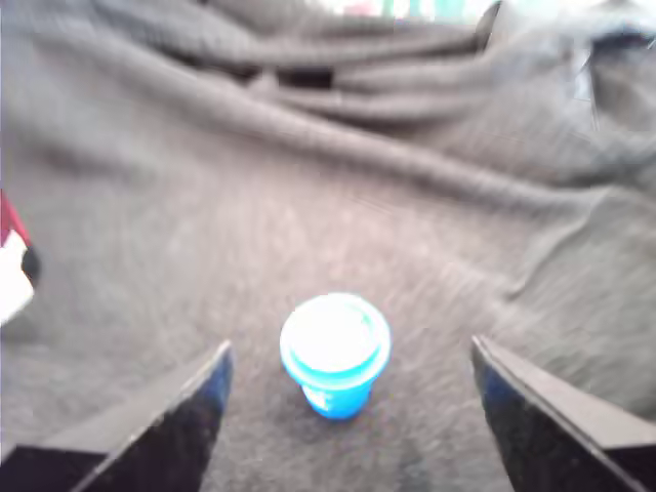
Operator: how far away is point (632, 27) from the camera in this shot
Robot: It's roughly 30.1cm from the lens.
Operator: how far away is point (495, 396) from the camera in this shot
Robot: It's roughly 11.5cm from the lens.
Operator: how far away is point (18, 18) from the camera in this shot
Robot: It's roughly 31.5cm from the lens.
